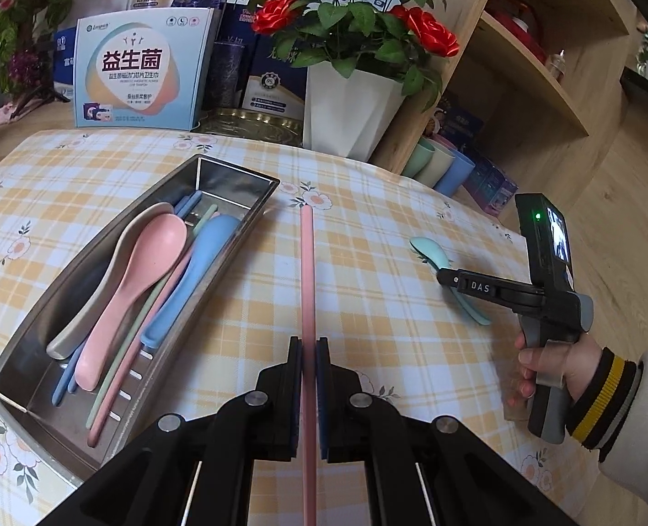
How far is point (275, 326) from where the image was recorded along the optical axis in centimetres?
20.3

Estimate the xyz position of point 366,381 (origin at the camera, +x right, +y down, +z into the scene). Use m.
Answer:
(0.033, 0.089, 0.197)

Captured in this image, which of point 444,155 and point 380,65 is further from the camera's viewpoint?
point 444,155

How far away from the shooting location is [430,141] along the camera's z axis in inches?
20.40

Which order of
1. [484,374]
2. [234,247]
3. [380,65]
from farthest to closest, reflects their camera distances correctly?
1. [380,65]
2. [484,374]
3. [234,247]

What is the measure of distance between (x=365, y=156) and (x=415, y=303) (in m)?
0.29

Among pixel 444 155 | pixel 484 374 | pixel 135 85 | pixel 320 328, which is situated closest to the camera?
pixel 320 328

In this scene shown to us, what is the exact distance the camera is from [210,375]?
0.16m

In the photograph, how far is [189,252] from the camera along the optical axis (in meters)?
0.20

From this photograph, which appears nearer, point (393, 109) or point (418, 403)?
point (418, 403)

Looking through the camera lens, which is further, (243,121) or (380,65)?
(243,121)

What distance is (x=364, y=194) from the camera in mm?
396

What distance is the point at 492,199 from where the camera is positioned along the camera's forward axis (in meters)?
0.63

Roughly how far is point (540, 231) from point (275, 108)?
60.9 cm

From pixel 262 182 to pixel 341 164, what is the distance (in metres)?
0.20

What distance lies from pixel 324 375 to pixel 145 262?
165 millimetres

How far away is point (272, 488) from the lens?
123mm

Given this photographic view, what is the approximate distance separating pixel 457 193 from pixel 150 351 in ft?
2.40

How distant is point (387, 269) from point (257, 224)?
0.470ft

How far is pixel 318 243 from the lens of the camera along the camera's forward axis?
286mm

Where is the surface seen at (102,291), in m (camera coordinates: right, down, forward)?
(-0.144, 0.017, 0.142)

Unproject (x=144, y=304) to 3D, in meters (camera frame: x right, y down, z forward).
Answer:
(-0.128, 0.029, 0.170)

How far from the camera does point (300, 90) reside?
0.57 meters
